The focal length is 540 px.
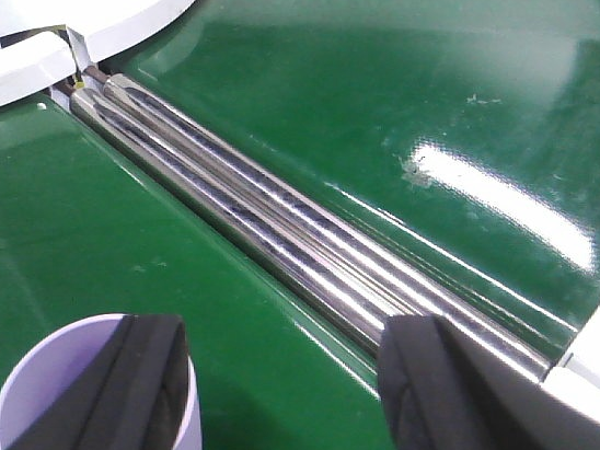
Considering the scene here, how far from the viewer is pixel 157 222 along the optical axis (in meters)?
0.41

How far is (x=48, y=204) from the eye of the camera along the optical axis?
426 mm

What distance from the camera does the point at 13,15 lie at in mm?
943

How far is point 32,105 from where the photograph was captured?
51.1cm

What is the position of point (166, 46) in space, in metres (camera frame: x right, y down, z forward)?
(-0.146, -0.196, 0.586)

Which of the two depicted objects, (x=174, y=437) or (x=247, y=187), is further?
(x=247, y=187)

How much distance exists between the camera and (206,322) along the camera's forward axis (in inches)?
14.02

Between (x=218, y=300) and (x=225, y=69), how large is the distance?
285mm

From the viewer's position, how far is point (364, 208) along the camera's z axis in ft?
1.40

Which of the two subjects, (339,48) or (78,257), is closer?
(78,257)

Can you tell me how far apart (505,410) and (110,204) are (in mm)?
394

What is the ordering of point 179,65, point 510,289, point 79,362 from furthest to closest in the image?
point 179,65 > point 510,289 > point 79,362

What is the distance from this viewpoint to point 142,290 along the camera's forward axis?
0.37m

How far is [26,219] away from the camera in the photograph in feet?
1.36

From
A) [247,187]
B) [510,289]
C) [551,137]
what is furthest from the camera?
[551,137]

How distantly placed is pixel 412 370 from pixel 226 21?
59.9 cm

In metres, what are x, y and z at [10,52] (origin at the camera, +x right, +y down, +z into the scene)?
(-0.273, -0.163, 0.501)

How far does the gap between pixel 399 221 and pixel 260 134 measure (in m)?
0.15

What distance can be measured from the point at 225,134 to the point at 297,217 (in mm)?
122

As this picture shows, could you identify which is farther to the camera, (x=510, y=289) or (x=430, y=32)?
(x=430, y=32)

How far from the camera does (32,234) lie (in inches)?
15.96

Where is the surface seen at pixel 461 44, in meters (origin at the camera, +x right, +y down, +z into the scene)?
(0.172, -0.193, 0.585)

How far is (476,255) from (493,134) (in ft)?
0.47
